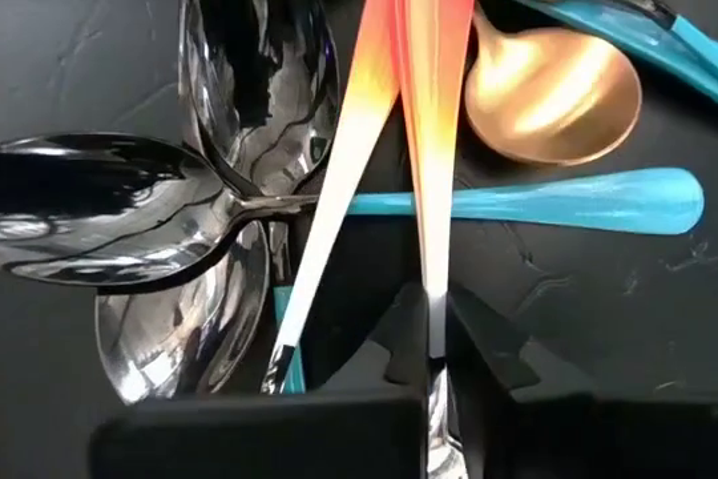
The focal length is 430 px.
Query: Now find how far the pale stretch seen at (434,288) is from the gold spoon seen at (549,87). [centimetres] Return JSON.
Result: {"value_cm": 6.1}
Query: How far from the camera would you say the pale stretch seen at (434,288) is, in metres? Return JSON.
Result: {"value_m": 0.099}
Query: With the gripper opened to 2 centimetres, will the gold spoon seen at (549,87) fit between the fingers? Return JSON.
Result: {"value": false}
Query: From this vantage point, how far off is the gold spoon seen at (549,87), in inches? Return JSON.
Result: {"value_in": 4.4}
